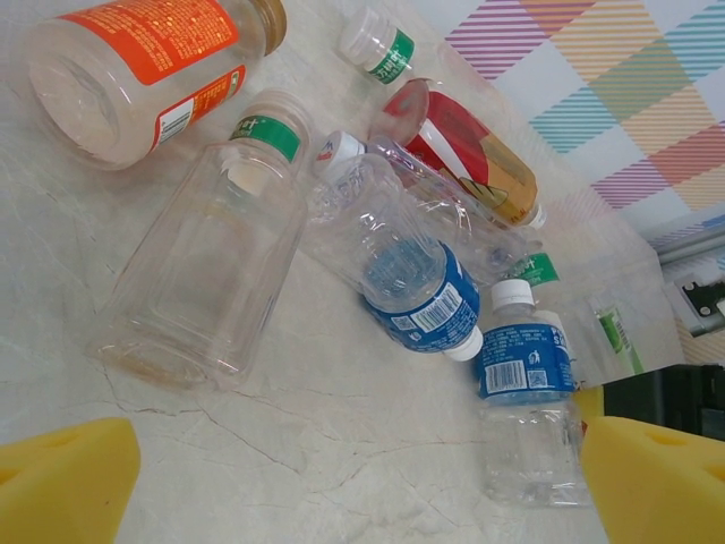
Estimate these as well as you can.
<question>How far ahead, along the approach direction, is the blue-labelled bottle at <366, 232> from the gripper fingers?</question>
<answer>147 mm</answer>
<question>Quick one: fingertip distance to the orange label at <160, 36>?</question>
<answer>178 mm</answer>
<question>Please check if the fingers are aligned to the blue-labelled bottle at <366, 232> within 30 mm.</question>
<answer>yes</answer>
